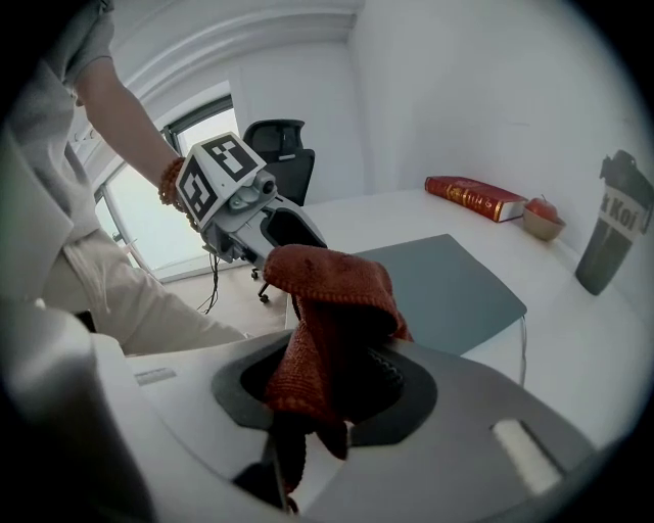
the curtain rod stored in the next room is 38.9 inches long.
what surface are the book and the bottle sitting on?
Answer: they're on a white desk against a white wall.
Can you tell me whether the point at pixel 327,296 or the point at pixel 451,285 is closer to the camera? Tell me briefly.
Answer: That's the point at pixel 327,296.
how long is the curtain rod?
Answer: the curtain rod is 38.9 inches long.
How far back from the lens is point 289,336? Tell me briefly.
Answer: It's roughly 3.6 inches from the lens.
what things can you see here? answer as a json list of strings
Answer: ["reddish-brown cloth", "gripper device with black and white markers", "person's arm", "beaded bracelet", "black office chair", "white desk", "grey mat", "thick red book", "small bowl with a red fruit in it", "grey bottle with a dark lid", "window"]
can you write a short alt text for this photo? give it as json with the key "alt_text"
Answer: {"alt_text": "a reddish-brown cloth held by a gripper near a white desk, with a person holding another gripper device beside it"}
